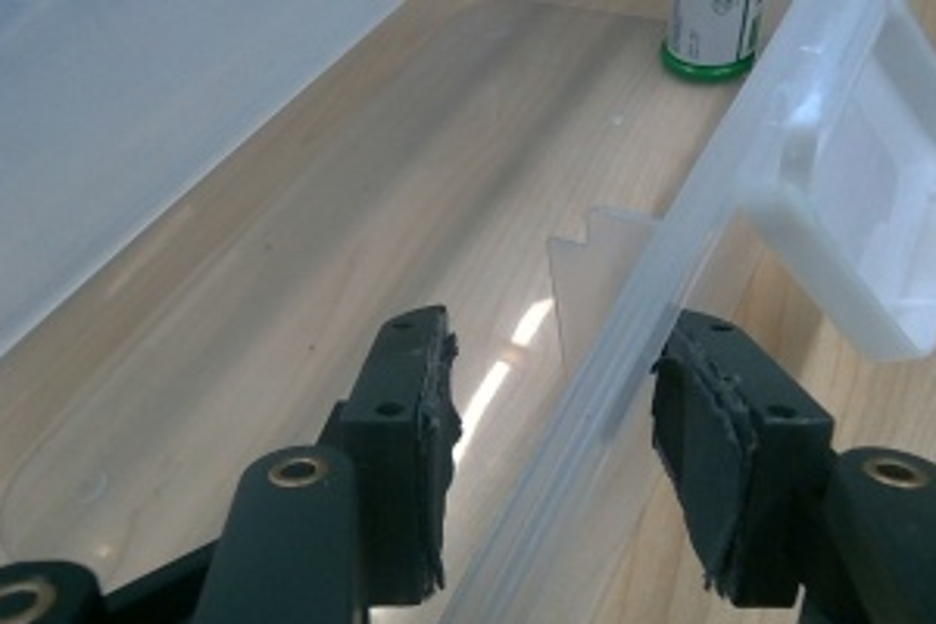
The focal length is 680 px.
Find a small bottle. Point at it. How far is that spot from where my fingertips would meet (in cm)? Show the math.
Where the fingertips would meet: at (566, 386), depth ≈ 11.2 cm
Small bottle: at (709, 48), depth ≈ 25.7 cm
Ahead = object depth − fingertip depth = 25.7 − 11.2 = 14.5 cm
Right of the fingertips ≈ 6.8 cm
Down from the fingertips ≈ -12.6 cm
Straight-line distance = √(ahead² + right² + down²) = √(14.5² + 6.8² + (-12.6)²) = 20.4 cm
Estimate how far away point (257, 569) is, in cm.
6.1
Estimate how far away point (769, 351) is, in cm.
19.6
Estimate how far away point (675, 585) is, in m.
0.163
